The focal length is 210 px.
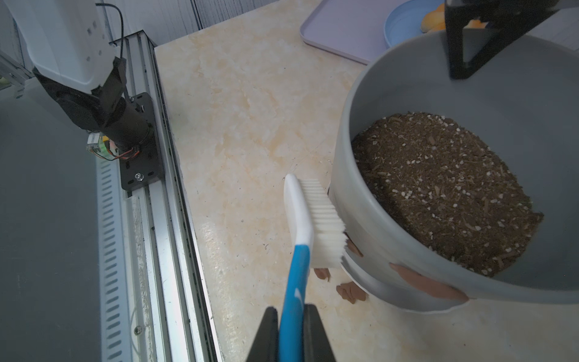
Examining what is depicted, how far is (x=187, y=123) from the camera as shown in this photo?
0.398 metres

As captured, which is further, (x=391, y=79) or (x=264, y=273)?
(x=264, y=273)

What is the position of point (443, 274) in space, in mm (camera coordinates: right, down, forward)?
(82, 47, 108)

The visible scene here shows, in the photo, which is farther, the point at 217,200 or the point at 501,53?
the point at 217,200

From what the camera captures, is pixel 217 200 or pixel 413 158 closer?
pixel 413 158

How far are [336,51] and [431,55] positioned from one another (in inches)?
10.59

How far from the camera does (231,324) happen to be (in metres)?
0.254

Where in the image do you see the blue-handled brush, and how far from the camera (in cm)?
(316,217), 11.9 cm

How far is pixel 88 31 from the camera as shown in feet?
0.760

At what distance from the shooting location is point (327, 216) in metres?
0.121

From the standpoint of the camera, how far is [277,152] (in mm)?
350

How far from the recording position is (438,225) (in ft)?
0.601

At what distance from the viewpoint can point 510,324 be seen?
0.228 meters

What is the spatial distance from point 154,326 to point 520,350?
1.421ft

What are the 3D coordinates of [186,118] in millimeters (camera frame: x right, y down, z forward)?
(-200, -112, 402)

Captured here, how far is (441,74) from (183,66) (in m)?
0.484

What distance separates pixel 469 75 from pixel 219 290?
1.160ft

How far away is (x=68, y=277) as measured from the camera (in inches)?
11.61
